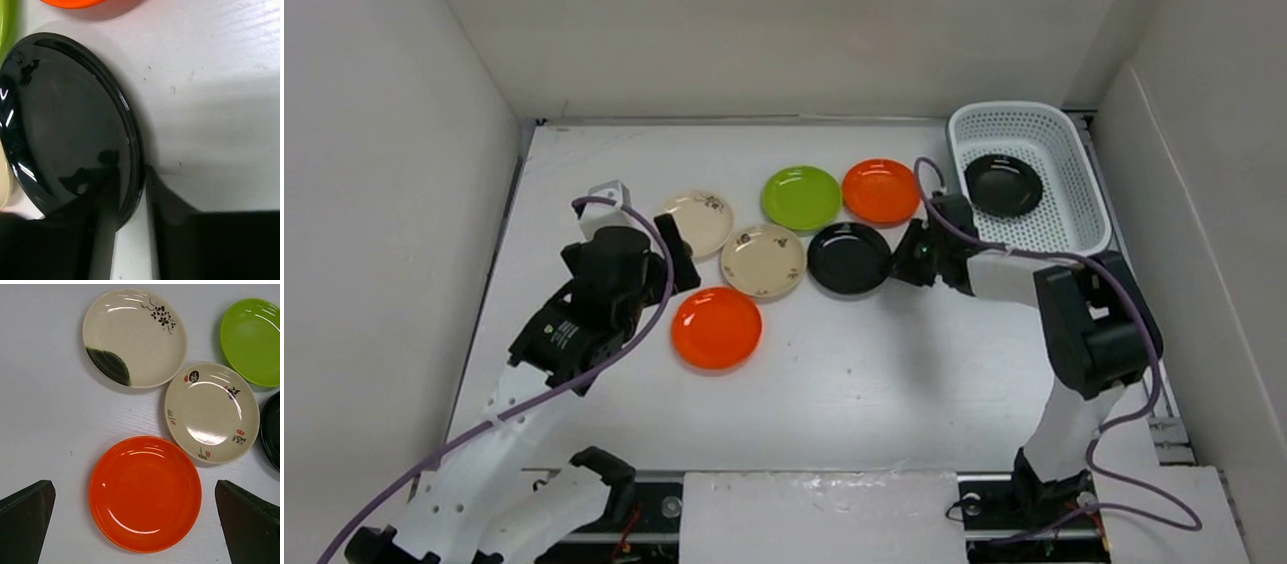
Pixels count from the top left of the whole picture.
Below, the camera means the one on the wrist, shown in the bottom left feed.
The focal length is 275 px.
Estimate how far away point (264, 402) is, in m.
0.437
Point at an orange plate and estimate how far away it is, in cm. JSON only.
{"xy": [145, 515], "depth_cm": 36.1}
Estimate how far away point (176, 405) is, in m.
0.396
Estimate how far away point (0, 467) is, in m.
0.333
